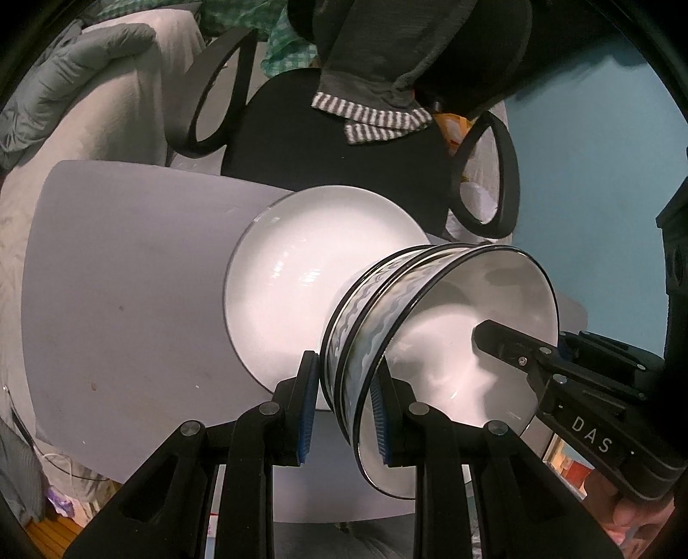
1. How far is the spot at pixel 340,500 from where the picture was taken?
Around 19.0 cm
2. How far is the spot at pixel 436,210 from where the picture was taken?
Around 49.3 cm
3. How far is the spot at pixel 351,117 from where the picture was taken?
Around 40.6 cm
4. How far is the spot at pixel 361,152 from where the picture was taken?
Around 43.1 cm
